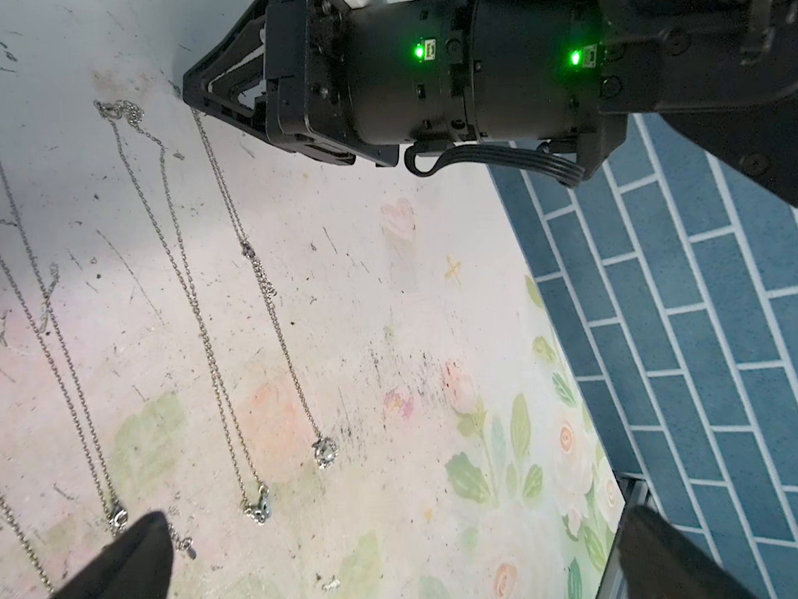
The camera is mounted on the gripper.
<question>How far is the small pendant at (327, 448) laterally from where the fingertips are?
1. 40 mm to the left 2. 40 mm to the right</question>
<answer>1.</answer>
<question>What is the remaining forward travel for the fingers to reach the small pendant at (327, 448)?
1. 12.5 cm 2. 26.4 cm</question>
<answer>1.</answer>
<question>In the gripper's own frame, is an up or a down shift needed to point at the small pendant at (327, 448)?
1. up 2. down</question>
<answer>2.</answer>
